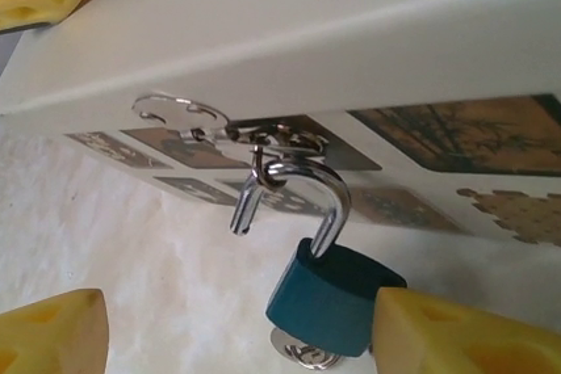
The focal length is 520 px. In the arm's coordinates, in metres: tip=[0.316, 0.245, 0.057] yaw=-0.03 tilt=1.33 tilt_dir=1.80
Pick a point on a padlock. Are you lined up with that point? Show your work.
Padlock: at (333, 298)
Going straight down, the gripper lands at: (308, 341)
Offset right in the picture ≈ 0.008 m
Offset up in the picture ≈ 0.006 m
Picture right, in the arm's axes = (cos(yaw), sin(yaw)) = (cos(-0.03), sin(-0.03)) = (1.000, -0.030)
Picture up, in the arm's axes = (-sin(yaw), cos(yaw)) = (0.030, 1.000)
Move = offset right × picture right + offset up × picture up = 0.008 × (1.000, -0.030) + 0.006 × (0.030, 1.000) = (0.008, 0.006) m
Goal = tip + move = (0.316, 0.245) + (0.008, 0.006) = (0.324, 0.251) m
Length of the move = √(0.008² + 0.006²) = 0.010 m
Lined up (within 0.02 m)? 0.010 < 0.02, so yes
